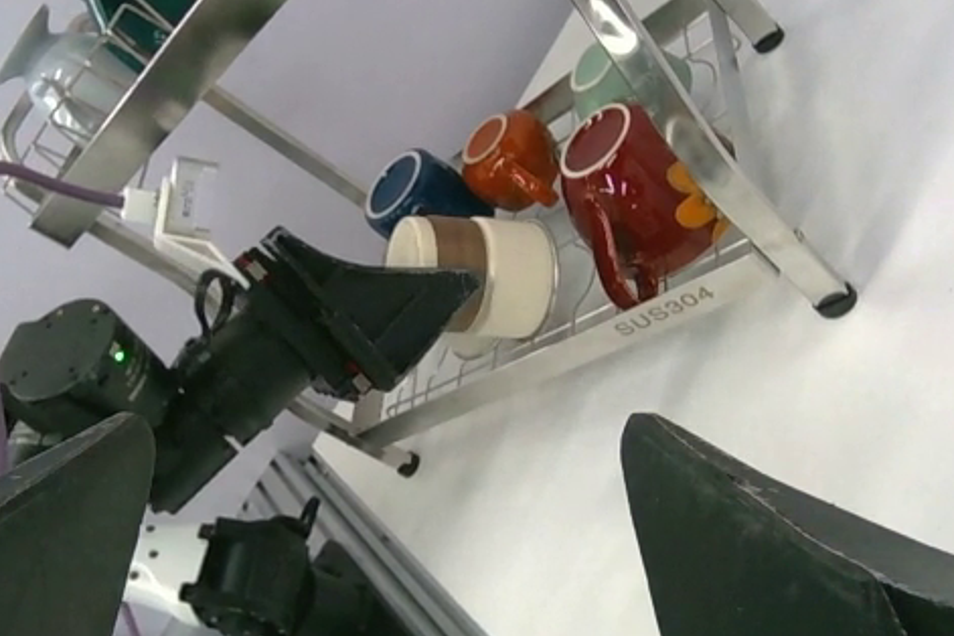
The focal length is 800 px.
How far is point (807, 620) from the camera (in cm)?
8.3
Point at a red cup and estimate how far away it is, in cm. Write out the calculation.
Location: (637, 205)
Endpoints: (575, 132), (675, 270)
Size in the image = sqrt((675 - 575)**2 + (270 - 132)**2) = 170 px
Actual size ~ 10.8 cm
Depth = focal length * actual size / size in the image = 800 * 10.8 / 170 = 50.8 cm
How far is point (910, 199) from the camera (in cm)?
45.8
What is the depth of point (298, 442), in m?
0.919
